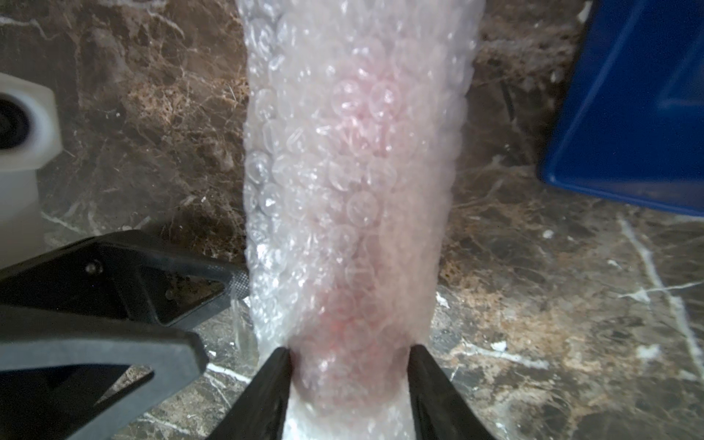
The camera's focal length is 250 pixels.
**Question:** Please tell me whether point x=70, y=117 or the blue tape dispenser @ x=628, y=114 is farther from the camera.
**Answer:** point x=70, y=117

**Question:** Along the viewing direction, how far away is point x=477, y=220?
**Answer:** 11.9 cm

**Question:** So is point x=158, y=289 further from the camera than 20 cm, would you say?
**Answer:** no

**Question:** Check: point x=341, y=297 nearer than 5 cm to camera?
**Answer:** no

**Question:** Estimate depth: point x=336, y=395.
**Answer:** 8.6 cm

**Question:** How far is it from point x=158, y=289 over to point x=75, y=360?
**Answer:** 7.1 cm

